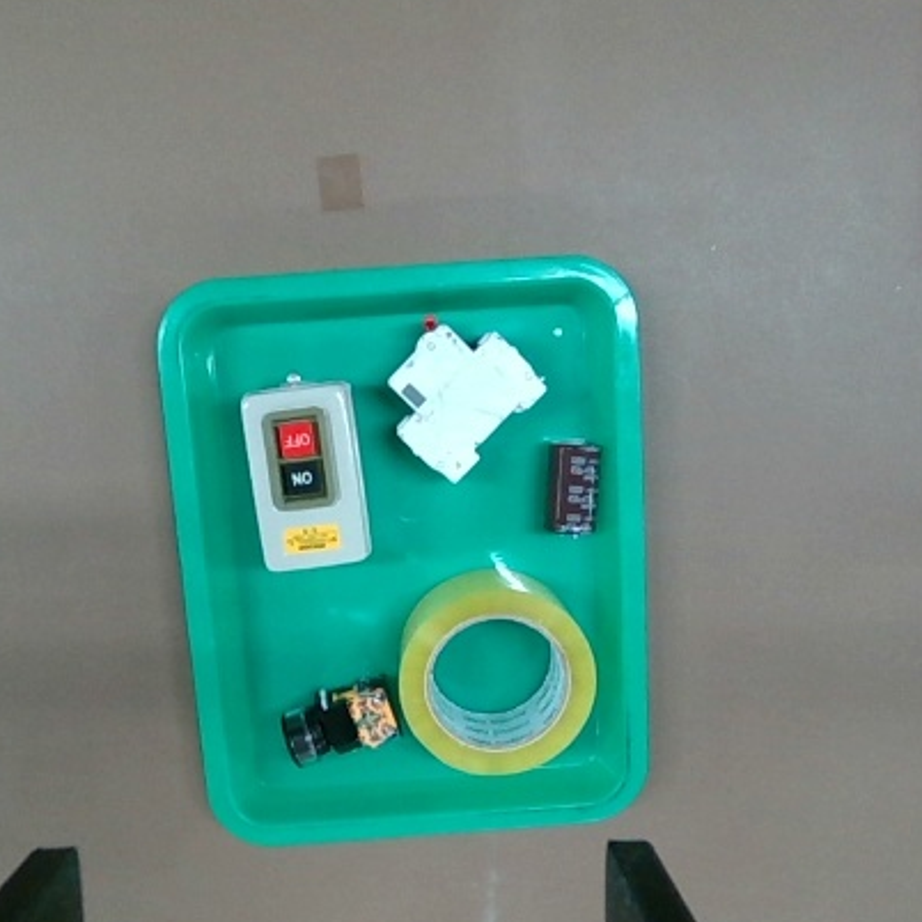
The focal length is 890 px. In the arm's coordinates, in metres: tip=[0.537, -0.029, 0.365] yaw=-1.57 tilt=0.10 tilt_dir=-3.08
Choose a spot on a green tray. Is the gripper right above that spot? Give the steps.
Green tray: pixel (271, 636)
Spot straight below the gripper: (382, 513)
Gap right in the picture ≈ -0.069 m
Gap up in the picture ≈ -0.074 m
Picture right, in the arm's axes = (cos(yaw), sin(yaw)) = (cos(-1.57), sin(-1.57)) = (0.001, -1.000)
Picture up, in the arm's axes = (-sin(yaw), cos(yaw)) = (1.000, 0.001)
Move = gap right × picture right + gap up × picture up = -0.069 × (0.001, -1.000) + (-0.074) × (1.000, 0.001) = (-0.074, 0.069) m
Target = tip + move = (0.537, -0.029) + (-0.074, 0.069) = (0.463, 0.040) m
Length of the move = √((-0.074)² + 0.069²) = 0.101 m
Lined up (within 0.02 m)? 0.101 ≥ 0.02, so no
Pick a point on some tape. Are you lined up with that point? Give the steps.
Tape: pixel (485, 744)
Spot straight below the gripper: (382, 513)
Gap right in the picture ≈ 0.057 m
Gap up in the picture ≈ -0.130 m
Picture right, in the arm's axes = (cos(yaw), sin(yaw)) = (cos(-1.57), sin(-1.57)) = (0.001, -1.000)
Picture up, in the arm's axes = (-sin(yaw), cos(yaw)) = (1.000, 0.001)
Move = gap right × picture right + gap up × picture up = 0.057 × (0.001, -1.000) + (-0.130) × (1.000, 0.001) = (-0.130, -0.057) m
Target = tip + move = (0.537, -0.029) + (-0.130, -0.057) = (0.407, -0.086) m
Length of the move = √((-0.130)² + (-0.057)²) = 0.142 m
Lined up (within 0.02 m)? 0.142 ≥ 0.02, so no
